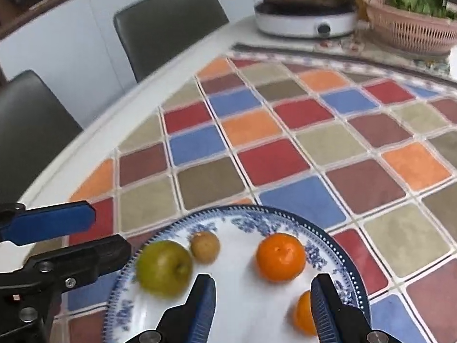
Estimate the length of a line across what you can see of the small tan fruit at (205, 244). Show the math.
Real span ≈ 2.7 cm
Edge pixels: (205, 231), (205, 263)
Span in pixels = 263 − 231 = 32 px
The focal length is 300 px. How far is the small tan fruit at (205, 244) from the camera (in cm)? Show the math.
Distance from the camera = focal length × real span / span in pixels = 300 × 2.7 / 32 = 25.3 cm
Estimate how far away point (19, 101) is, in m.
0.554
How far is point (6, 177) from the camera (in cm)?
55.8
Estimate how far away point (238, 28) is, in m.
0.682
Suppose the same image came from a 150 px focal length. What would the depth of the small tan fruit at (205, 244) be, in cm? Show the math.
Distance from the camera = focal length × real span / span in pixels = 150 × 2.7 / 32 = 12.7 cm
